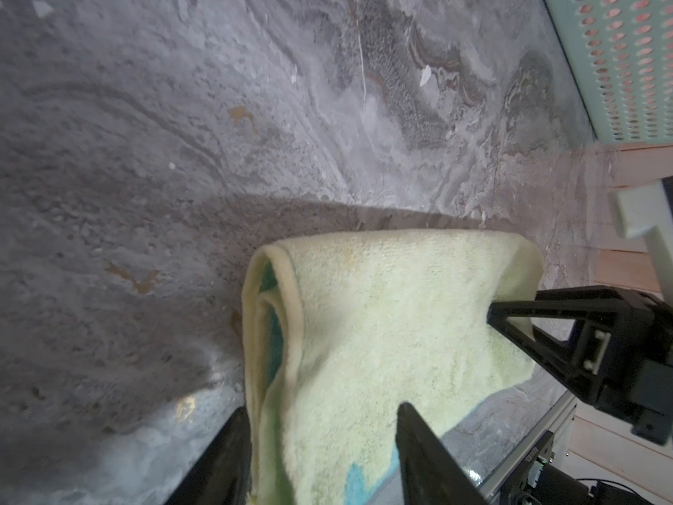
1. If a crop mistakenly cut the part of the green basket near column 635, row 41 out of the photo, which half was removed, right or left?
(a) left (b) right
(b) right
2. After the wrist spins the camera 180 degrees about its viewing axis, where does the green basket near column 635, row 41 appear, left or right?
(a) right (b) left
(b) left
